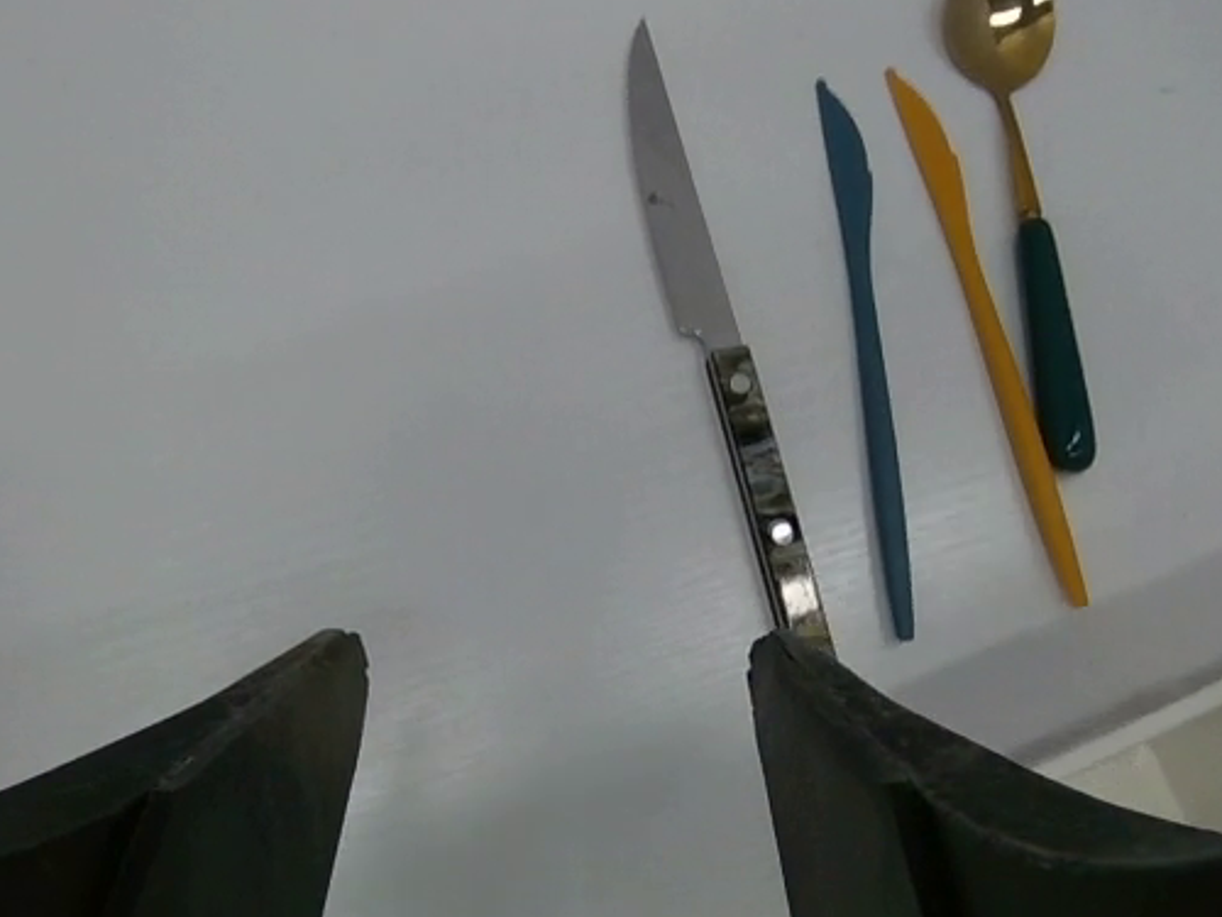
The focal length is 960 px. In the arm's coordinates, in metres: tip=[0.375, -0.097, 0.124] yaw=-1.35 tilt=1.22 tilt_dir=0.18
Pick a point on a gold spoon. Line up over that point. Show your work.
Gold spoon: at (1000, 13)
Spot straight below the gripper: (528, 736)
Error right in the image ≈ 0.152 m
Error up in the image ≈ 0.234 m
Image right, in the arm's axes = (cos(yaw), sin(yaw)) = (cos(-1.35), sin(-1.35)) = (0.219, -0.976)
Image up, in the arm's axes = (-sin(yaw), cos(yaw)) = (0.976, 0.219)
Move = error right × image right + error up × image up = 0.152 × (0.219, -0.976) + 0.234 × (0.976, 0.219) = (0.262, -0.097) m
New position = tip + move = (0.375, -0.097) + (0.262, -0.097) = (0.637, -0.194) m
Distance to move = √(0.262² + (-0.097)²) = 0.279 m
Lined up already (within 0.02 m)? 0.279 ≥ 0.02, so no
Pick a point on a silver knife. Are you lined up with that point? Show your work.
Silver knife: at (678, 233)
Spot straight below the gripper: (528, 736)
Error right in the image ≈ 0.043 m
Error up in the image ≈ 0.152 m
Image right, in the arm's axes = (cos(yaw), sin(yaw)) = (cos(-1.35), sin(-1.35)) = (0.219, -0.976)
Image up, in the arm's axes = (-sin(yaw), cos(yaw)) = (0.976, 0.219)
Move = error right × image right + error up × image up = 0.043 × (0.219, -0.976) + 0.152 × (0.976, 0.219) = (0.158, -0.009) m
New position = tip + move = (0.375, -0.097) + (0.158, -0.009) = (0.533, -0.106) m
Distance to move = √(0.158² + (-0.009)²) = 0.158 m
Lined up (within 0.02 m)? 0.158 ≥ 0.02, so no
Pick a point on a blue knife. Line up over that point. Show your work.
Blue knife: at (841, 138)
Spot straight below the gripper: (528, 736)
Error right in the image ≈ 0.099 m
Error up in the image ≈ 0.192 m
Image right, in the arm's axes = (cos(yaw), sin(yaw)) = (cos(-1.35), sin(-1.35)) = (0.219, -0.976)
Image up, in the arm's axes = (-sin(yaw), cos(yaw)) = (0.976, 0.219)
Move = error right × image right + error up × image up = 0.099 × (0.219, -0.976) + 0.192 × (0.976, 0.219) = (0.209, -0.055) m
New position = tip + move = (0.375, -0.097) + (0.209, -0.055) = (0.584, -0.152) m
Distance to move = √(0.209² + (-0.055)²) = 0.216 m
Lined up already (within 0.02 m)? 0.216 ≥ 0.02, so no
